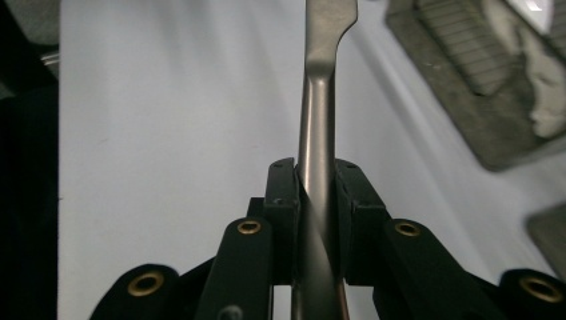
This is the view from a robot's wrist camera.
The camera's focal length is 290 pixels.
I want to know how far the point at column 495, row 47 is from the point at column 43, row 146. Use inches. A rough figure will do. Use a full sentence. A straight line from the point at column 495, row 47 to the point at column 43, row 146 would be 13 inches long.
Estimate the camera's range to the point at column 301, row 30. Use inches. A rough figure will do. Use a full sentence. In camera coordinates, the point at column 301, row 30 has a depth of 9 inches.
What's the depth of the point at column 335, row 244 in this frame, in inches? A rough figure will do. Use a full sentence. In camera coordinates, the point at column 335, row 244 has a depth of 3 inches.
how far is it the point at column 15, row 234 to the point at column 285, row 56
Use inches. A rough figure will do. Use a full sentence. Between the point at column 15, row 234 and the point at column 285, row 56, the distance is 10 inches.
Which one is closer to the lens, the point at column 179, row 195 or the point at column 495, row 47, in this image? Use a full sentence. Between the point at column 495, row 47 and the point at column 179, row 195, the nearer to the camera turns out to be the point at column 495, row 47.
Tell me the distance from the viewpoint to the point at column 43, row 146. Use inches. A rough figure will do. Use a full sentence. From the viewpoint of this photo, the point at column 43, row 146 is 10 inches away.
